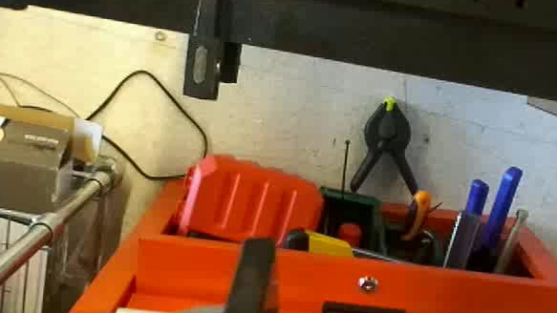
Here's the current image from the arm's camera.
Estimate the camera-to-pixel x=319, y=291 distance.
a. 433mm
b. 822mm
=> b.
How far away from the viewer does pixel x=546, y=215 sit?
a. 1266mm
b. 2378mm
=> a.
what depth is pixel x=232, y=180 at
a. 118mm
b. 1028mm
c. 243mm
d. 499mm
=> b.
